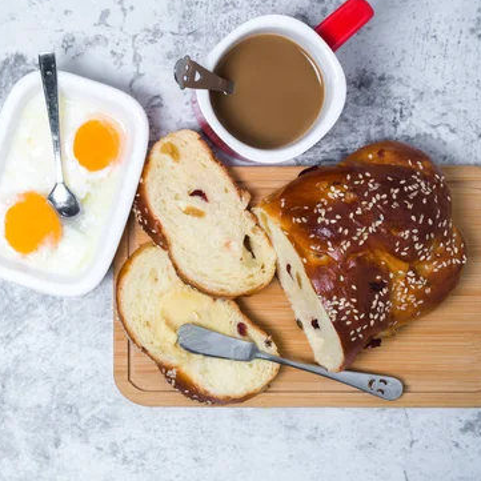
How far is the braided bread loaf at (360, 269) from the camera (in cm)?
73.5
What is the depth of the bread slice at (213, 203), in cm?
76.5
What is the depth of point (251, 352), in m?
0.755
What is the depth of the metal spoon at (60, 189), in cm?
75.0
